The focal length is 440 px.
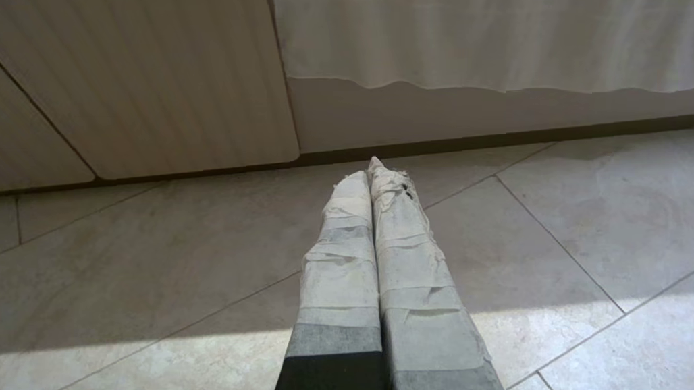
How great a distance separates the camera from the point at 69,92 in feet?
2.303

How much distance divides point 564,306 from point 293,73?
0.604 metres

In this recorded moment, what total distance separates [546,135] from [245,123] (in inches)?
24.63

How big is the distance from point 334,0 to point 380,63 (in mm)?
128

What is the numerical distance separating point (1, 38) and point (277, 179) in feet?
1.678

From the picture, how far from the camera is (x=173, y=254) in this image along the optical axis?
83.8cm

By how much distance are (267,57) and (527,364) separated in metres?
0.637

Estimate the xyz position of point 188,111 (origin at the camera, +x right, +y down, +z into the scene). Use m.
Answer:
(-0.278, -0.146, 0.758)

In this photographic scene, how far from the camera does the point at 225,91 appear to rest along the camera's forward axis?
2.397 feet

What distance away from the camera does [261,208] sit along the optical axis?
89.0 centimetres

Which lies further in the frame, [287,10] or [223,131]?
[223,131]

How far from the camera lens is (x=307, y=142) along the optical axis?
0.871 meters

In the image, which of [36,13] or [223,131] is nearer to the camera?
[36,13]

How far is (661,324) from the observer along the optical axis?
71.9 centimetres

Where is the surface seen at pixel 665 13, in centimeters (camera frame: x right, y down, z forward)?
(49.5, -28.2, 68.8)

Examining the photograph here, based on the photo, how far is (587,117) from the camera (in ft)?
2.912

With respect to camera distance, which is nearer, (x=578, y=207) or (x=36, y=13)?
(x=36, y=13)

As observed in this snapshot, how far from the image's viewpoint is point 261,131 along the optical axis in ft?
2.692

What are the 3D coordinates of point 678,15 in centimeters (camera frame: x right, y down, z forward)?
(51.9, -28.2, 69.6)

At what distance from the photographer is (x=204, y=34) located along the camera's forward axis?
25.08 inches

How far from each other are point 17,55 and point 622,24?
0.923 m
